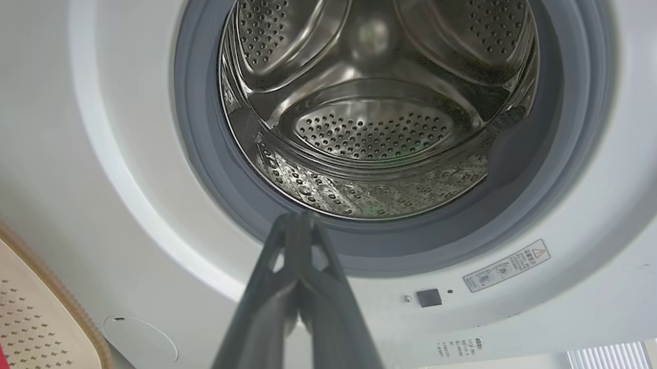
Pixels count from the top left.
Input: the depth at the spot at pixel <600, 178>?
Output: 12.5 inches
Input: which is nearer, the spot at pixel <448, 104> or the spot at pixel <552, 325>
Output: The spot at pixel <552, 325>
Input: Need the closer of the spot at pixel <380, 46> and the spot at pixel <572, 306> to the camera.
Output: The spot at pixel <572, 306>
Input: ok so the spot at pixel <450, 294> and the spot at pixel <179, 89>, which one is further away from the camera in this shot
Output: The spot at pixel <450, 294>
